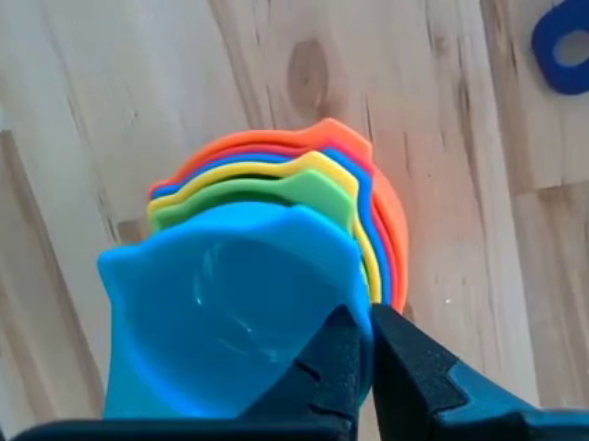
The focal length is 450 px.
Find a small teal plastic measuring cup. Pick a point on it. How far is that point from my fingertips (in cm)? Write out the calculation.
Where the fingertips would meet: at (366, 324), depth: about 10.9 cm
Small teal plastic measuring cup: at (226, 289), depth: about 12.1 cm
Ahead = object depth - fingertip depth = 12.1 - 10.9 = 1.2 cm
Right of the fingertips: about -3.7 cm
Down from the fingertips: about -0.7 cm
Total distance = sqrt(ahead^2 + right^2 + down^2) = sqrt(1.2^2 + (-3.7)^2 + (-0.7)^2) = 4.0 cm
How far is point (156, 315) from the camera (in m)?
0.113
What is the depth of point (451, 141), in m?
0.167
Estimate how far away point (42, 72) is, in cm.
20.6
